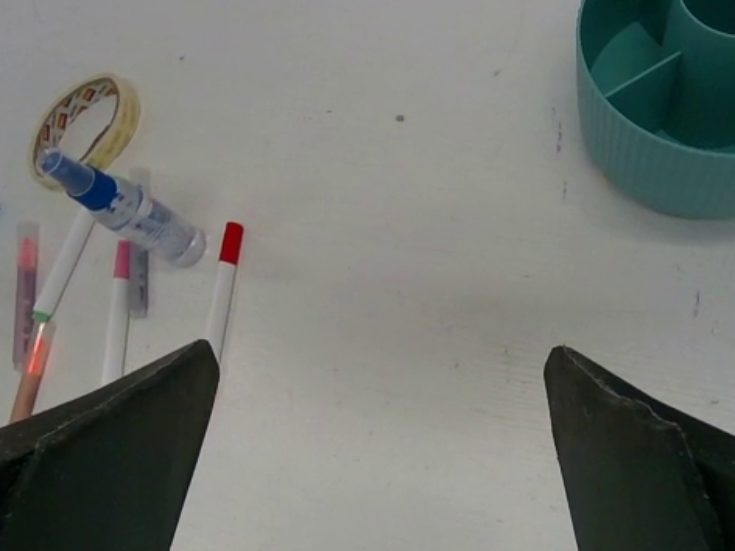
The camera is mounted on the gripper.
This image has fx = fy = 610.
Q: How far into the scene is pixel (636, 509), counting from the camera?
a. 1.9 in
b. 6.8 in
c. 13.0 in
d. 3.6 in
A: d. 3.6 in
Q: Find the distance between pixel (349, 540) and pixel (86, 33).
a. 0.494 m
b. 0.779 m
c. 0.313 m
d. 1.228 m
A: a. 0.494 m
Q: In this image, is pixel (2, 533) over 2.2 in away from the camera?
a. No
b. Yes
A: b. Yes
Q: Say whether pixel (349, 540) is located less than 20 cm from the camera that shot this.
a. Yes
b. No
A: b. No
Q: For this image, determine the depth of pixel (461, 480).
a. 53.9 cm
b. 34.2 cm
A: b. 34.2 cm
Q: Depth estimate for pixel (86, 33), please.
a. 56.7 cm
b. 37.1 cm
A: a. 56.7 cm
